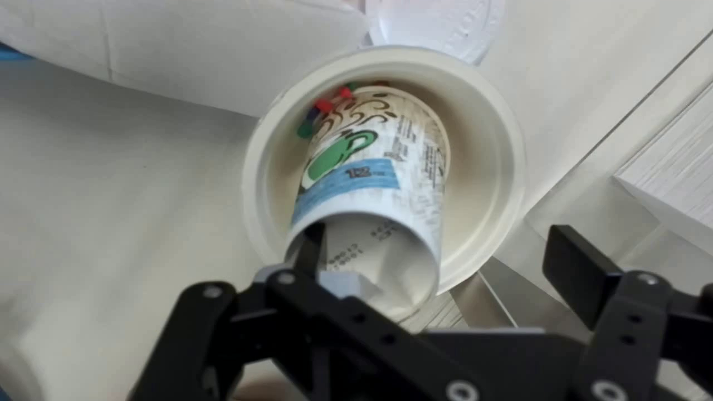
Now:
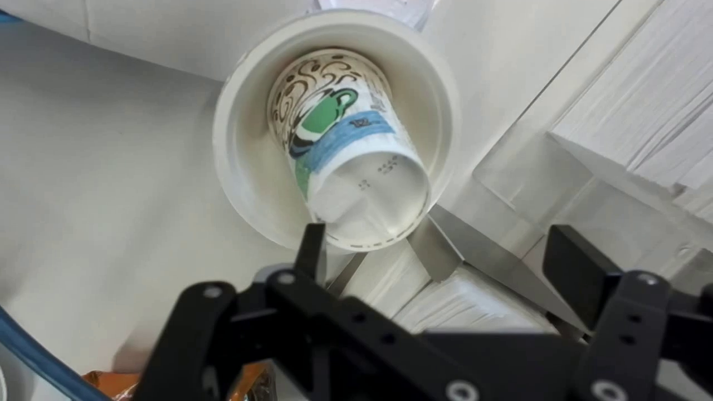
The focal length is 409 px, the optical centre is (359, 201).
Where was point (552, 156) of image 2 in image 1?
[616, 202]
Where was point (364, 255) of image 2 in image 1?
hidden
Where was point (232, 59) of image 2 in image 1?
[269, 98]
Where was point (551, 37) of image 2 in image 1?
[627, 71]
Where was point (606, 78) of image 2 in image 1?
[689, 120]
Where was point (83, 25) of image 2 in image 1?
[104, 64]
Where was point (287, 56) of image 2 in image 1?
[331, 92]
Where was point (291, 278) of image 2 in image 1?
on the gripper
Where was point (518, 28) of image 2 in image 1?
[590, 62]
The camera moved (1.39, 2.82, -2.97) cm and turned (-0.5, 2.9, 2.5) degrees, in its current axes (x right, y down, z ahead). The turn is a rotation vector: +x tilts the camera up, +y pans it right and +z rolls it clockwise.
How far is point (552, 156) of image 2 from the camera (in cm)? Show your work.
Same point in image 1: (616, 202)
Lens distortion: small
Without the rotation = (616, 202) rotated by (0.5, -2.9, -2.5) degrees = (588, 188)
Shift in x = 588 − 552 = 36 px
Pixels from centre = 588 − 359 = 229 px
Depth = (focal length × move right − pixels from centre × move ahead) / shift = (409 × 1.39 − 229 × (-2.97)) / 36 = (568.51 − (-680.13)) / 36 = 1248.64 / 36 = 34.7 cm
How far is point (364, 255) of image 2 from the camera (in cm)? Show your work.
Same point in image 1: hidden, so can't triangulate
Depth by eye ≈ 35.5 cm
